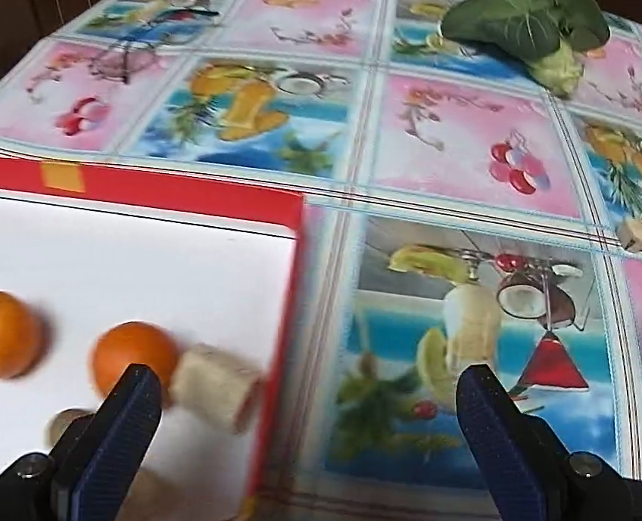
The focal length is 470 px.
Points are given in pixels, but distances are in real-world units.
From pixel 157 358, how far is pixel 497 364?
0.134 metres

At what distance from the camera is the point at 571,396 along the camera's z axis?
0.569ft

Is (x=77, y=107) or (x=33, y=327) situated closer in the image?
(x=33, y=327)

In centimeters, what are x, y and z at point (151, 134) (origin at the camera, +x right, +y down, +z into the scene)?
(-10.6, -7.8, 27.2)

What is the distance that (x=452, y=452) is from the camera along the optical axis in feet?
0.528

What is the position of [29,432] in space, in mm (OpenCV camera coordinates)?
(-112, 68, 147)

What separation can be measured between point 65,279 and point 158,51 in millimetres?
235

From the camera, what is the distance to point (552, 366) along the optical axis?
0.600ft

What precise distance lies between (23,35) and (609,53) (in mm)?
1488

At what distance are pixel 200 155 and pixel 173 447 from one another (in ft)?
0.544

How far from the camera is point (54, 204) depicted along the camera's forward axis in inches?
8.55

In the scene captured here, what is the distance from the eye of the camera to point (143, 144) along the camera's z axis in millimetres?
265

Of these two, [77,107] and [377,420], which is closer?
[377,420]

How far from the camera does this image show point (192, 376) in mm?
148

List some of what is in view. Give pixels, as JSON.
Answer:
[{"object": "red-rimmed white tray", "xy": [285, 279]}]

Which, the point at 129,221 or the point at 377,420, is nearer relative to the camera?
the point at 377,420

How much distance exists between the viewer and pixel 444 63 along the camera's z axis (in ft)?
1.122

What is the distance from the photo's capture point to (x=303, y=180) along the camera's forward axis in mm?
248
